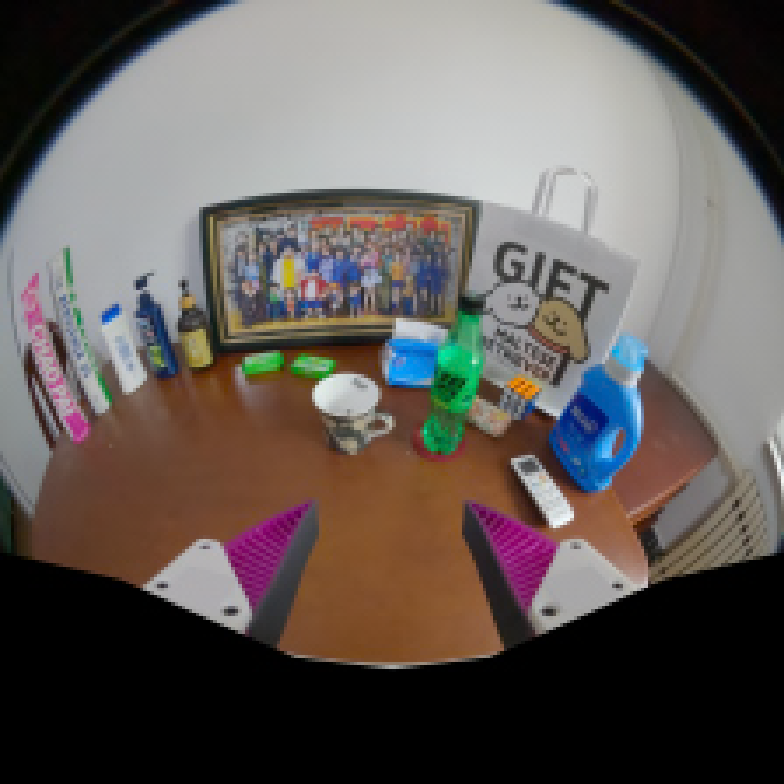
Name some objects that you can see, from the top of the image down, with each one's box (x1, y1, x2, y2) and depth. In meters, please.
- white gift bag: [469, 168, 637, 416]; 0.452 m
- framed group photo: [200, 192, 480, 350]; 0.596 m
- dark blue pump bottle: [136, 273, 178, 378]; 0.536 m
- amber pump bottle: [178, 280, 214, 371]; 0.531 m
- green soda bottle: [420, 290, 486, 455]; 0.359 m
- blue detergent bottle: [550, 332, 648, 494]; 0.382 m
- blue tissue pack: [382, 340, 438, 388]; 0.576 m
- green small packet: [242, 350, 284, 374]; 0.595 m
- green small packet: [290, 354, 336, 378]; 0.595 m
- rubik's cube: [500, 374, 542, 420]; 0.516 m
- white patterned mug: [312, 374, 396, 455]; 0.480 m
- white remote control: [511, 455, 574, 528]; 0.369 m

